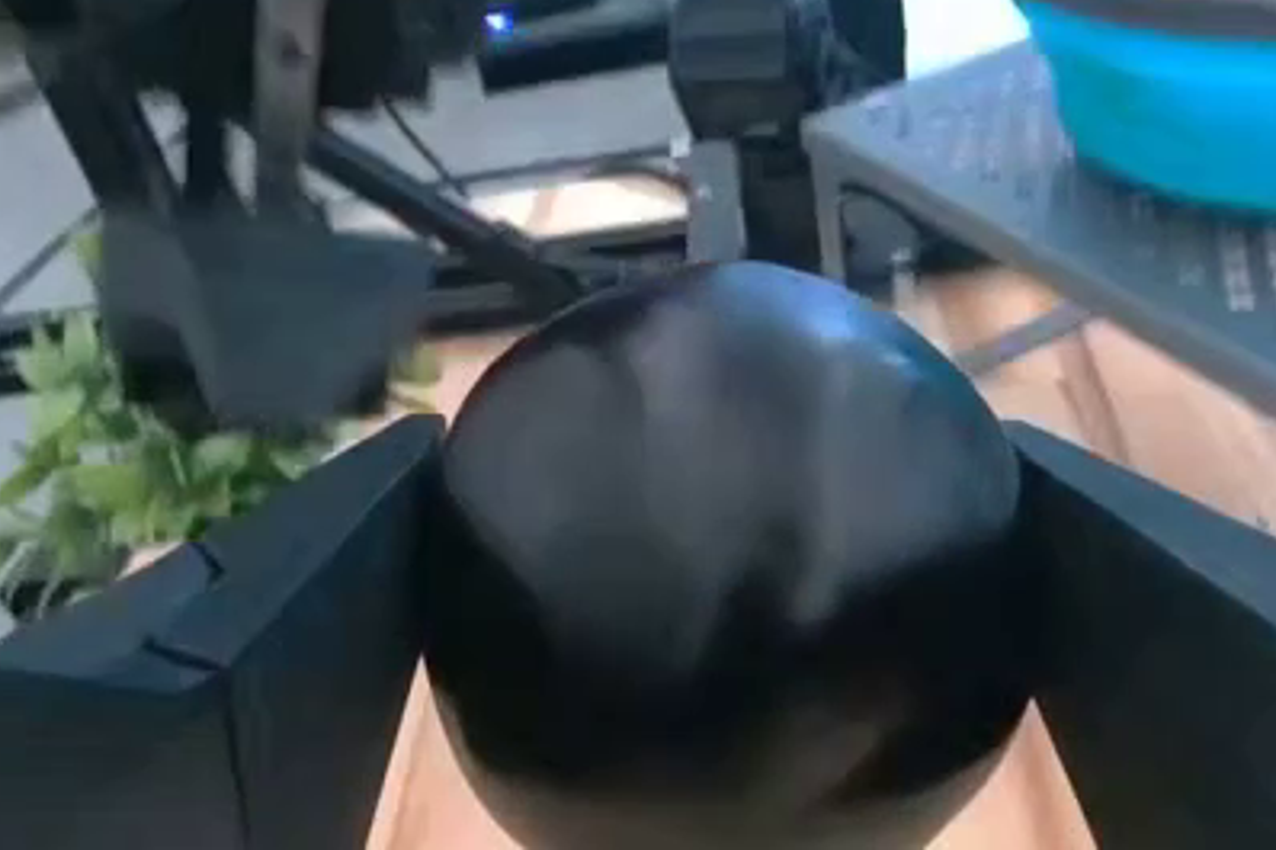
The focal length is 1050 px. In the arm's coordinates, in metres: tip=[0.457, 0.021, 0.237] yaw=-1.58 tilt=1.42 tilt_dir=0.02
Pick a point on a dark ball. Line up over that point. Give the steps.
Dark ball: pixel (722, 559)
Where the gripper would land: (733, 457)
Offset right in the picture ≈ -0.002 m
Offset up in the picture ≈ -0.027 m
Picture right, in the arm's axes = (cos(yaw), sin(yaw)) = (cos(-1.58), sin(-1.58)) = (-0.009, -1.000)
Picture up, in the arm's axes = (-sin(yaw), cos(yaw)) = (1.000, -0.009)
Move = offset right × picture right + offset up × picture up = -0.002 × (-0.009, -1.000) + (-0.027) × (1.000, -0.009) = (-0.027, 0.002) m
Goal = tip + move = (0.457, 0.021) + (-0.027, 0.002) = (0.430, 0.023) m
Distance to move = √((-0.027)² + 0.002²) = 0.027 m
Lined up to begin with (within 0.02 m)? 0.027 ≥ 0.02, so no
